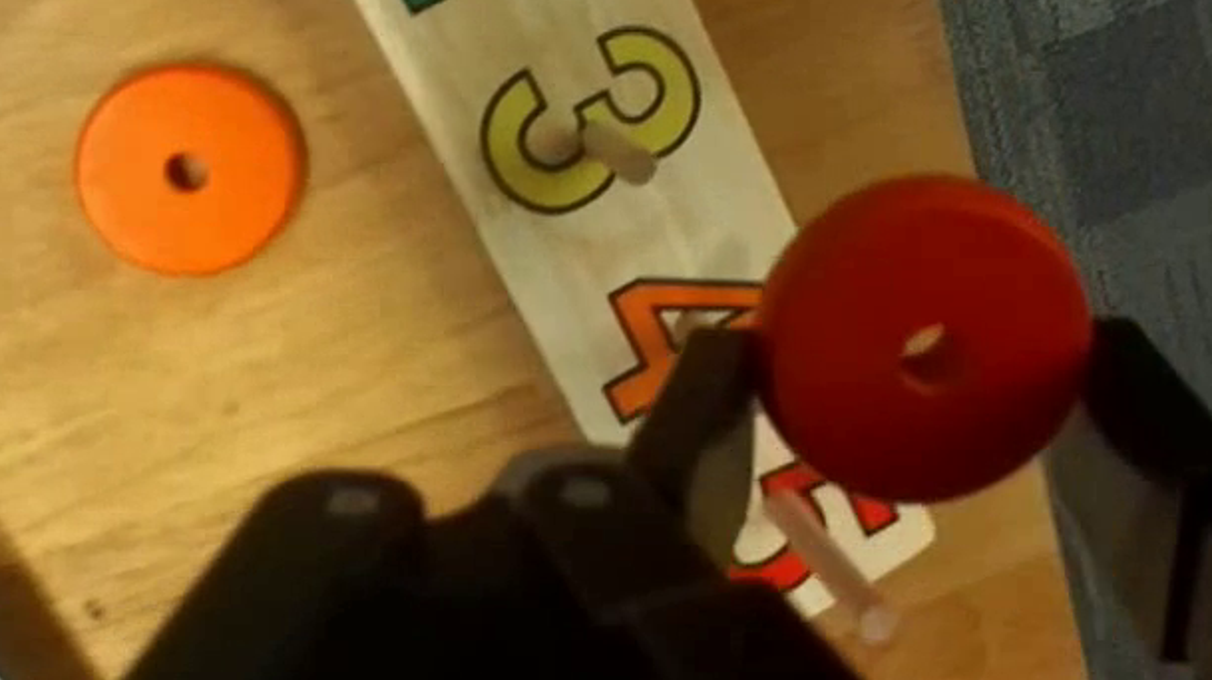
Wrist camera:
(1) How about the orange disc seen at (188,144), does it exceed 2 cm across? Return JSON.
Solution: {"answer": true}
